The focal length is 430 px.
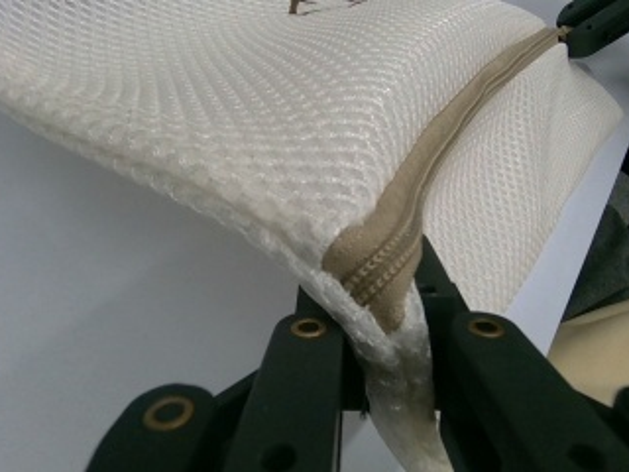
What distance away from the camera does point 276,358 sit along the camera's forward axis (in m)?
0.066

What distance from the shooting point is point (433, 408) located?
7.8cm

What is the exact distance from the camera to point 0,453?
9.5cm

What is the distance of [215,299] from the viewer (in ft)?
0.410

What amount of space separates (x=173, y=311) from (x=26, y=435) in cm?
4.2

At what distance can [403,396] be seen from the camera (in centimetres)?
7.7

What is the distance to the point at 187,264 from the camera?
5.09 inches

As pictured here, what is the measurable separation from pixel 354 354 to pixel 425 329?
1.4cm

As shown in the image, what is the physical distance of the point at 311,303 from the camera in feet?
0.271

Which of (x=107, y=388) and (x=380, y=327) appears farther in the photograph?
(x=107, y=388)

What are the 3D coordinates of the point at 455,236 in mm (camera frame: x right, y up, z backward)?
(51, 0, -153)

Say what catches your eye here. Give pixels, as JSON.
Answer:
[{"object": "zipper tape", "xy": [462, 126]}, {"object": "mesh", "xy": [207, 109]}]

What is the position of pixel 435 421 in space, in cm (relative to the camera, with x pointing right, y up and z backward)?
(2.3, -3.5, -8.0)

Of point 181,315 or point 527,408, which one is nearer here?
point 527,408

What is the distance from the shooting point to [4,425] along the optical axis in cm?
9.7

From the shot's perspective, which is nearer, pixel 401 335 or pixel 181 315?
pixel 401 335

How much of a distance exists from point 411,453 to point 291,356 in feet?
0.119

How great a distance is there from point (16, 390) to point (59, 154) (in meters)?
0.069
